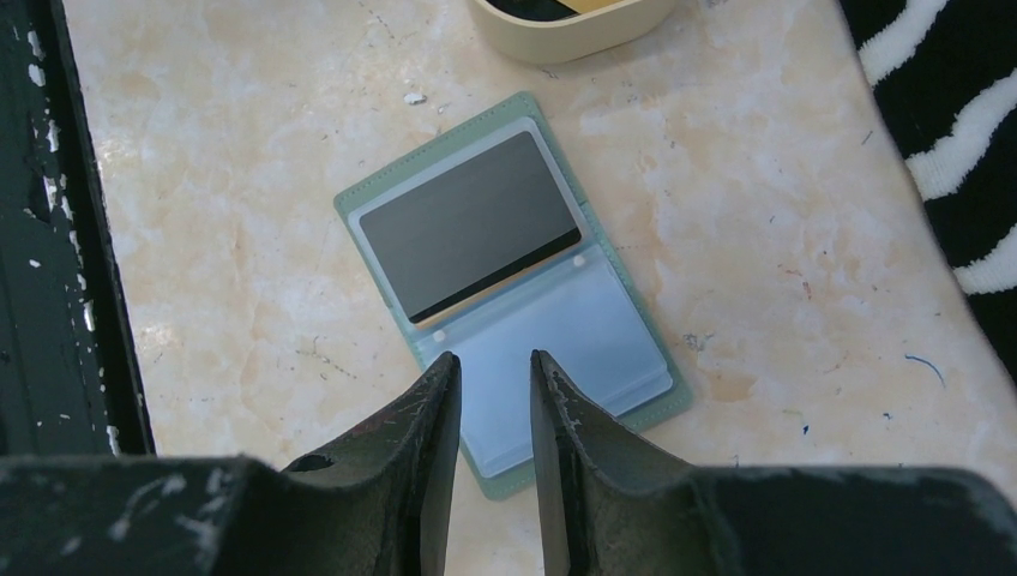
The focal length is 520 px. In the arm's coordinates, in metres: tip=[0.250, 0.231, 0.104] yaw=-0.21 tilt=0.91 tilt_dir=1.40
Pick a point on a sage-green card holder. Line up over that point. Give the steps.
Sage-green card holder: at (563, 306)
Spot straight below the gripper: (508, 344)
Error right in the image ~ 0.024 m
Error up in the image ~ 0.016 m
Image right, in the arm's axes = (cos(yaw), sin(yaw)) = (cos(-0.21), sin(-0.21)) = (0.978, -0.208)
Image up, in the arm's axes = (-sin(yaw), cos(yaw)) = (0.208, 0.978)
Move = error right * image right + error up * image up = 0.024 * (0.978, -0.208) + 0.016 * (0.208, 0.978) = (0.027, 0.011) m
Target = tip + move = (0.250, 0.231) + (0.027, 0.011) = (0.277, 0.242) m
Length of the move = sqrt(0.027**2 + 0.011**2) = 0.029 m
Lined up before moving (within 0.02 m)? 0.029 >= 0.02, so no
